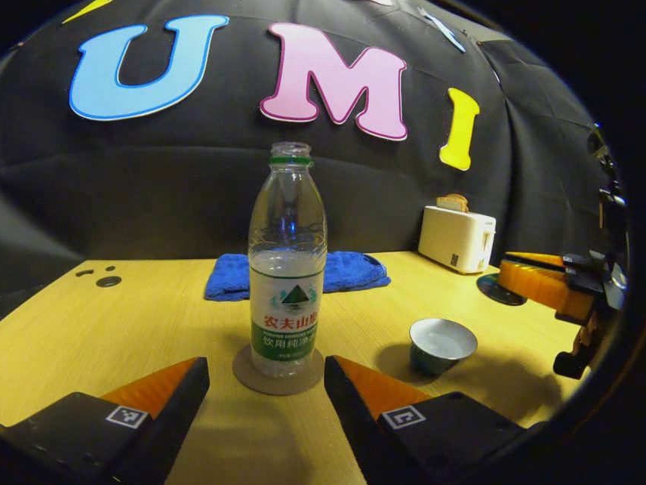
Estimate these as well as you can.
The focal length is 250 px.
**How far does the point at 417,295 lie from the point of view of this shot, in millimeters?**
Approximately 415 millimeters

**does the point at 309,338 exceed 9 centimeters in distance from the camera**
Yes

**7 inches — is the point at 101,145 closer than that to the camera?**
No

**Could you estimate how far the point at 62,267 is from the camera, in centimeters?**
Approximately 30 centimeters

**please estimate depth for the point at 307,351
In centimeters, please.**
Approximately 19 centimeters

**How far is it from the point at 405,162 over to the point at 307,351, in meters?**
Approximately 0.52 meters

